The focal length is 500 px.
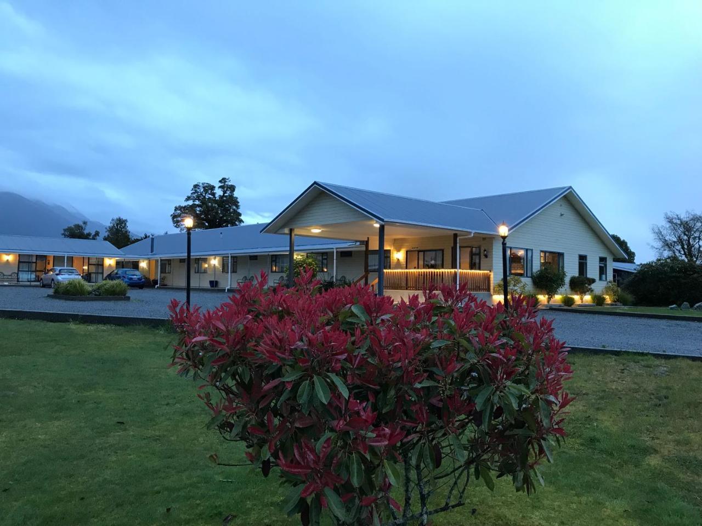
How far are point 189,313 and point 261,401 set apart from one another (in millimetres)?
748

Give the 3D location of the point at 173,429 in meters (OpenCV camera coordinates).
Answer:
(-1.75, 1.65, 4.92)

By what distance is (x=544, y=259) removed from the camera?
23.4 metres

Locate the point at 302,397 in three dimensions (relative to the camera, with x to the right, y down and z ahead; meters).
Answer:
(-0.16, 0.46, 1.69)

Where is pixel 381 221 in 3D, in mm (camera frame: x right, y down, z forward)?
(970, -1337, 15867)

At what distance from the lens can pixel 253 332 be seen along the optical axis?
2.04 metres

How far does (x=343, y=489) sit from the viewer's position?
1780 millimetres

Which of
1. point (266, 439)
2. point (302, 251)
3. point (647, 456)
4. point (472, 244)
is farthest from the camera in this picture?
point (302, 251)

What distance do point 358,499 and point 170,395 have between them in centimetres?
497

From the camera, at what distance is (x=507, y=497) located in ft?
12.0

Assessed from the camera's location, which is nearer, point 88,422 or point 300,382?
point 300,382

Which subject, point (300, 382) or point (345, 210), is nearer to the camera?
point (300, 382)

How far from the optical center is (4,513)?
3.12 metres

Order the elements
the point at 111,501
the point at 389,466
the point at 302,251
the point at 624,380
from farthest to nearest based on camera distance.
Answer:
the point at 302,251
the point at 624,380
the point at 111,501
the point at 389,466

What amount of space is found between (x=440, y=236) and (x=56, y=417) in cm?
1899

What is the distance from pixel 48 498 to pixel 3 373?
433 cm

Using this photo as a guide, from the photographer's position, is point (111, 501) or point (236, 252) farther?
point (236, 252)

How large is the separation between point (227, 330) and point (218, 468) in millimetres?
2472

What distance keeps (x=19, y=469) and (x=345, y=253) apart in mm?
24439

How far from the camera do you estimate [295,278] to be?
3055 mm

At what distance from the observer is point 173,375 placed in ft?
23.2

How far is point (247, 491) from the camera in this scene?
3617mm

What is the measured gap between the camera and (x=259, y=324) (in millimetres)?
2049
